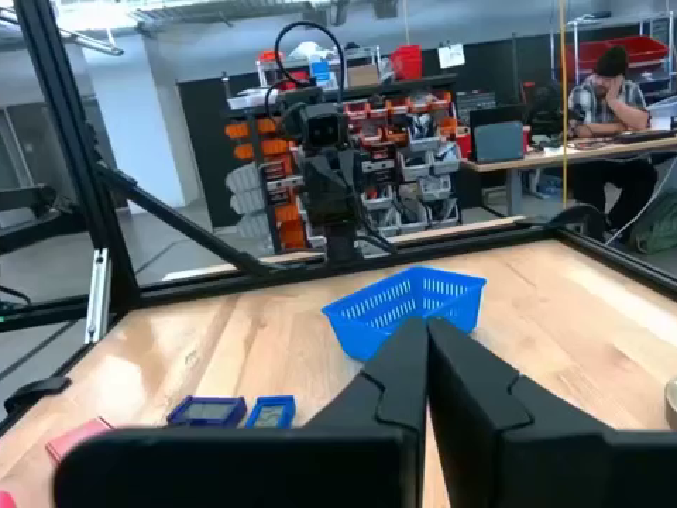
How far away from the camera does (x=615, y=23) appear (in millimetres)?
3562

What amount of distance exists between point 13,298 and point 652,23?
4.611 meters

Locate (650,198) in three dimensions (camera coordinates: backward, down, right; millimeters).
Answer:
(-2460, -320, 1786)

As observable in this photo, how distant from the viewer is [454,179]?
7.419ft

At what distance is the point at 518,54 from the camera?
3495 millimetres

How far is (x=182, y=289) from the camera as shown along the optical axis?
76.7 centimetres

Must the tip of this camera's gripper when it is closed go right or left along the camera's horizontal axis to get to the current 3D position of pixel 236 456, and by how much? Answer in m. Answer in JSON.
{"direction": "left", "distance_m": 0.028}

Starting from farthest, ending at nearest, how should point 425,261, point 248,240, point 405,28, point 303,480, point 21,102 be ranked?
1. point 21,102
2. point 405,28
3. point 248,240
4. point 425,261
5. point 303,480

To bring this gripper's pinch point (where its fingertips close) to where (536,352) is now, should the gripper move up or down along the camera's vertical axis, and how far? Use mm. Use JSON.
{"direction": "down", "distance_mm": 78}

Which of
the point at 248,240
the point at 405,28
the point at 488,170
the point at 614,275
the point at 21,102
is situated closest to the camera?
the point at 614,275

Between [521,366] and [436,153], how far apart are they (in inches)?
72.96

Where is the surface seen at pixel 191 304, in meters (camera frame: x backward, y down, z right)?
(-0.741, 0.079, -0.229)

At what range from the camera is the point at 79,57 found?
4.334m

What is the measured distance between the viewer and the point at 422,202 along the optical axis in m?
2.252

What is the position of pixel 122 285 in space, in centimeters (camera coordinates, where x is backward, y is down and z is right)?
(-74.8, 5.0, -33.7)

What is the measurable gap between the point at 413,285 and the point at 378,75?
5.868ft

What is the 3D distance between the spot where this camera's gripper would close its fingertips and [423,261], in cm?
64.8

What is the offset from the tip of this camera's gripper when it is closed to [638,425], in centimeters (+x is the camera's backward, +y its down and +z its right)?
(-21.1, 10.8, 20.2)

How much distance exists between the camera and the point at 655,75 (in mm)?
3418

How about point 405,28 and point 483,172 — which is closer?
point 483,172

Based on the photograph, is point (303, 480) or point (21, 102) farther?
point (21, 102)

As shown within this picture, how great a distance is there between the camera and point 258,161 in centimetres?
256.0

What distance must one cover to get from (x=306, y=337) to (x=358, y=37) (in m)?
3.986

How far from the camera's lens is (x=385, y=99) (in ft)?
6.933

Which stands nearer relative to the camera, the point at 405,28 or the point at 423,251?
the point at 423,251

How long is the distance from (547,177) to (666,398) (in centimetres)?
330.9

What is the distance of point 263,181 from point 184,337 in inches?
80.34
